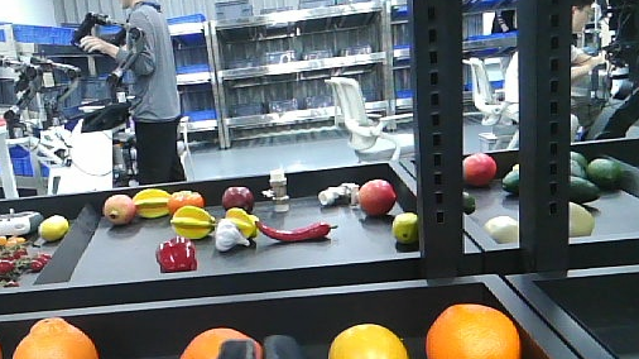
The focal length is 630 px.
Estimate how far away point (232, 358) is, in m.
0.110
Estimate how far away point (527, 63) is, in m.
0.747
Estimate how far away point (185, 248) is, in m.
1.103
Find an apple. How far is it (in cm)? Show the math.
Location: (375, 196)
Opposite edges: (359, 197), (395, 197)
Apparent size = 395 - 359 = 36 px
Real size ≈ 7.4 cm
Distance = focal length × real size / apparent size = 630 × 7.4 / 36 = 129.5 cm
